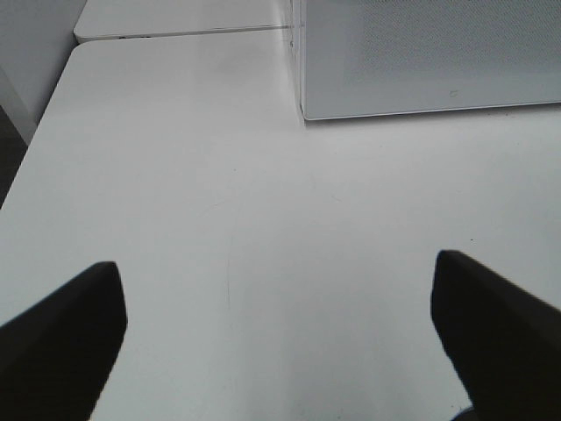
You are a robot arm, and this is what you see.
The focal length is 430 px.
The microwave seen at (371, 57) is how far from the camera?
46.6 cm.
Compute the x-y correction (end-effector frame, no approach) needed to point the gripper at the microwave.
Right by 10.4 cm, up by 4.1 cm.
